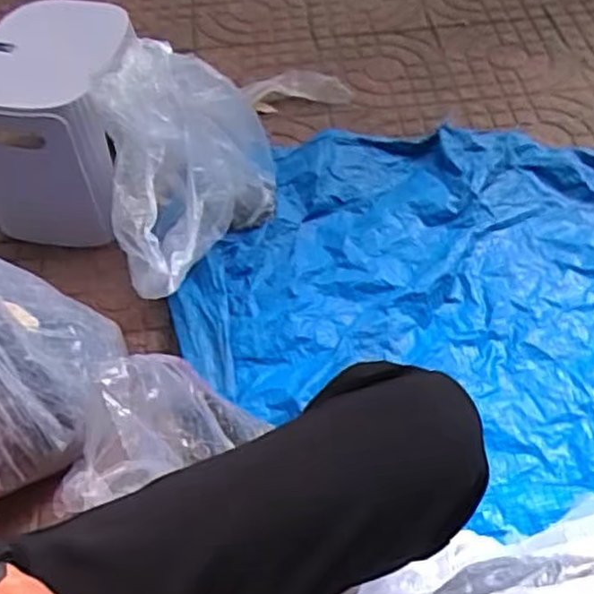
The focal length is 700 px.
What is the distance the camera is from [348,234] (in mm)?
1101

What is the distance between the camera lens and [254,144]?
1.155m

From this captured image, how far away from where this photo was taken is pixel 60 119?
0.991m

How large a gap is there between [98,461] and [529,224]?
76.9 cm

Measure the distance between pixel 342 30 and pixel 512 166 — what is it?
1.828ft

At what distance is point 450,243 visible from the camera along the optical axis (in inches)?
42.74

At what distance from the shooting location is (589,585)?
1.516 feet

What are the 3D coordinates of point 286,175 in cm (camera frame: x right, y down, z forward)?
(-1.8, -20.5, 117.5)

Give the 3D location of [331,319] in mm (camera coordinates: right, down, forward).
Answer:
(49, 32, 1010)

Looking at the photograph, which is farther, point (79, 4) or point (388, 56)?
point (388, 56)

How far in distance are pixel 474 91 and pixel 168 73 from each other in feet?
2.269

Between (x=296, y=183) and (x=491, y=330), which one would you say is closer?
(x=491, y=330)

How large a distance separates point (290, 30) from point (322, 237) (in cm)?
62.3

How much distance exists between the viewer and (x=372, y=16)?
5.007 ft

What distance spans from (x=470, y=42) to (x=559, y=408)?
34.11 inches

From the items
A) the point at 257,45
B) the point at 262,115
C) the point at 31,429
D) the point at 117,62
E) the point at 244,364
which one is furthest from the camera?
the point at 257,45

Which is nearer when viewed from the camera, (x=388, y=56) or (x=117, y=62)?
(x=117, y=62)

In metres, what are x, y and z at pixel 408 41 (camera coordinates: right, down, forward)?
(0.233, -0.535, 1.468)

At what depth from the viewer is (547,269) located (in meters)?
1.067

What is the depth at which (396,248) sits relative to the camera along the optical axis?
3.590 ft

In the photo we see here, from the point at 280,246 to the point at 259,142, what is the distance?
0.192 meters

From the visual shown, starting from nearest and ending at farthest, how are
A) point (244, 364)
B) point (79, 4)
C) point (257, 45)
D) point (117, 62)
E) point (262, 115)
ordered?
point (117, 62) < point (244, 364) < point (79, 4) < point (262, 115) < point (257, 45)

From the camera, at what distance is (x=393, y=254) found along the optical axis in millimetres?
1086
